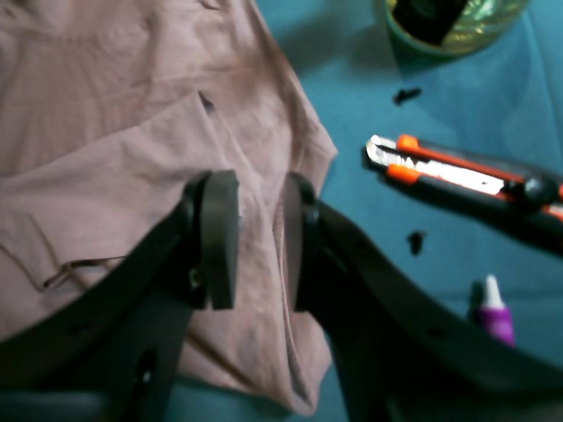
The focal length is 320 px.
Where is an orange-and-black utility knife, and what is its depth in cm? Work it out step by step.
Pixel: (550, 208)
Endpoints: (484, 219), (503, 160)
Apparent size = √((503 - 484)² + (219 - 160)²) = 62 px
True size ≈ 4.0 cm
Distance = focal length × true size / apparent size = 320 × 4.0 / 62 = 20.6 cm
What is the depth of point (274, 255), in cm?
20.8
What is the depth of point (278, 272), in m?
0.206
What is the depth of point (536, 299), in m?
0.201
